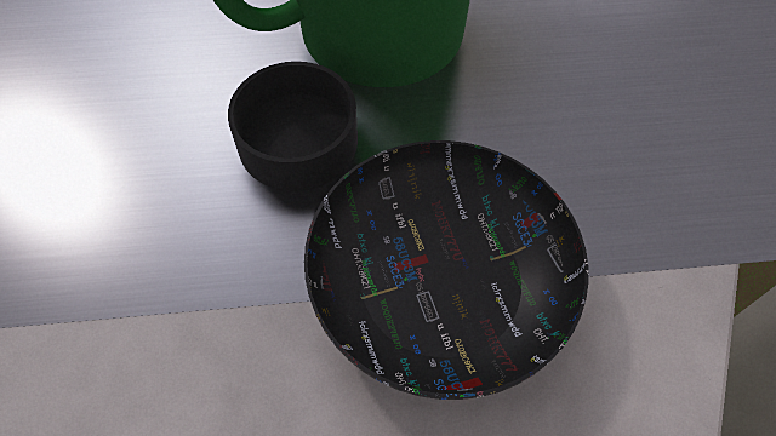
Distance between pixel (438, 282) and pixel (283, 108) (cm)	11
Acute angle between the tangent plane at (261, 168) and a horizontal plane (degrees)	90
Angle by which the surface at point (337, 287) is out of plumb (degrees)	56
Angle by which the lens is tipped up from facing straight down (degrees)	29
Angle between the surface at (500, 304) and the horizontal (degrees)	0
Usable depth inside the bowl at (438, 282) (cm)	2
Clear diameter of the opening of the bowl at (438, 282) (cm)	10
